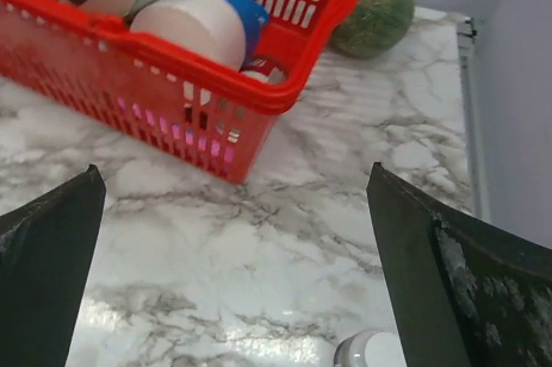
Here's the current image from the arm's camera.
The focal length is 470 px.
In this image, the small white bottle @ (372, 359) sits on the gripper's right.
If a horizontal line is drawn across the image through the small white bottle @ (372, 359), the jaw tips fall above it.
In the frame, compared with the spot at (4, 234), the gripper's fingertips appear higher.
